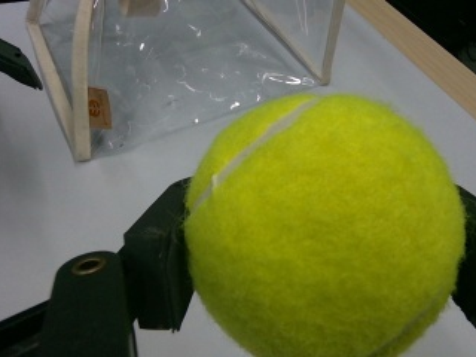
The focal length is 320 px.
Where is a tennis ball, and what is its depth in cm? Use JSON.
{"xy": [326, 229], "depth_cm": 5.9}
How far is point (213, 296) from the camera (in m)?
0.068
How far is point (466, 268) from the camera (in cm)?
7.8
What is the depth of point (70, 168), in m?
0.257
